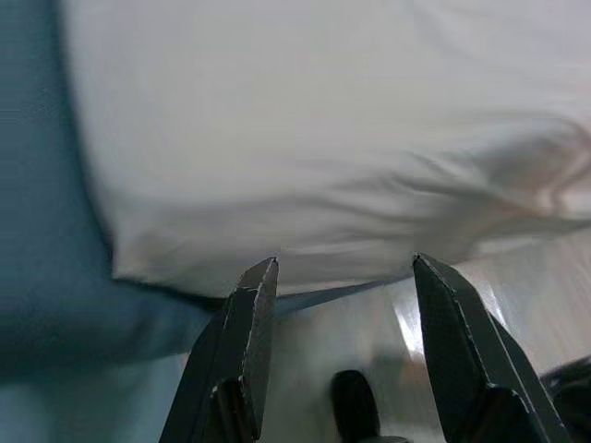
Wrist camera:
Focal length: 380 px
### Need depth of point (374, 143) from the camera. Reply in plain English.
In this image, the depth of point (374, 143) is roughly 21.5 centimetres.

### Need depth of point (166, 304) from the camera. Reply in plain English.
In this image, the depth of point (166, 304) is roughly 29.1 centimetres.

### Need depth of point (532, 315) from the camera. Reply in plain English.
In this image, the depth of point (532, 315) is roughly 66.9 centimetres.

### Need depth of point (438, 19) from the camera. Reply in plain English.
In this image, the depth of point (438, 19) is roughly 24.6 centimetres.

### Need depth of point (559, 329) from the camera. Reply in plain English.
In this image, the depth of point (559, 329) is roughly 65.9 centimetres.

### Need depth of point (294, 278) from the camera. Reply in plain English.
In this image, the depth of point (294, 278) is roughly 28.8 centimetres.

